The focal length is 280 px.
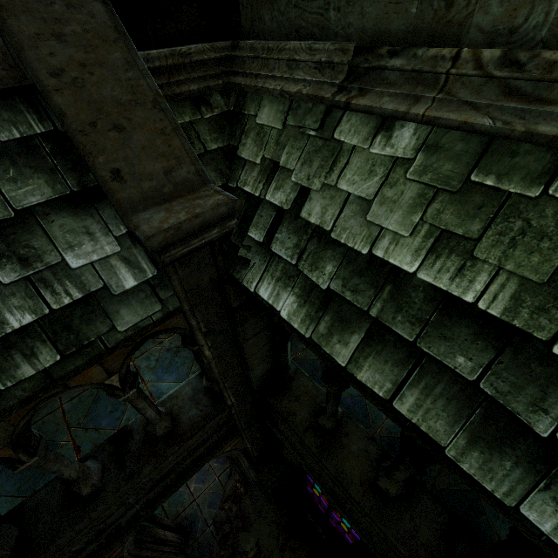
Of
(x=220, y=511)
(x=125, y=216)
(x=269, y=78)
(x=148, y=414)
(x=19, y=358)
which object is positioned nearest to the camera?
(x=125, y=216)

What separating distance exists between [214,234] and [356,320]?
3.86 feet

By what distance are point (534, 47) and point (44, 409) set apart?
7904mm

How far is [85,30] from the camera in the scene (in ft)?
6.14

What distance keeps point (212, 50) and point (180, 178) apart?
1.88 meters

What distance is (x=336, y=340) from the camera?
6.63 feet

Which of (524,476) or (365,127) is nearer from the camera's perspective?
(524,476)

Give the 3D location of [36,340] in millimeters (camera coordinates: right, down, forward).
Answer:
(-1809, 458, 2078)

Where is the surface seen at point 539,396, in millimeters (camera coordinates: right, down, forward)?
(1269, 572, 1360)

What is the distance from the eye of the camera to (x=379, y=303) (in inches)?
73.2

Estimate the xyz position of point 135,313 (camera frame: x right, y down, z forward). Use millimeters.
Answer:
(-1231, 296, 2395)

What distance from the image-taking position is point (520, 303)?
1.43 metres

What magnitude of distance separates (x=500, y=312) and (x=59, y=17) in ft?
10.6

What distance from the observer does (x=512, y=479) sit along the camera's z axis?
54.8 inches

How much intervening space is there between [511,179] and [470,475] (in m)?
1.61

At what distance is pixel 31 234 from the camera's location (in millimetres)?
2119

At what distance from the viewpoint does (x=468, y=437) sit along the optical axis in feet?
4.98

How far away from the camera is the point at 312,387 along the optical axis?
4328 millimetres

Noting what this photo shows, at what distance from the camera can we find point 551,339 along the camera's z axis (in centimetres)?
135

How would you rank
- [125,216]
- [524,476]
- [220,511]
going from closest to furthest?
[524,476], [125,216], [220,511]

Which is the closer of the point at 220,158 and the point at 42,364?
the point at 42,364

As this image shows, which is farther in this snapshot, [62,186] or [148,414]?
[148,414]

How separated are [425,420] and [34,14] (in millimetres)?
3457
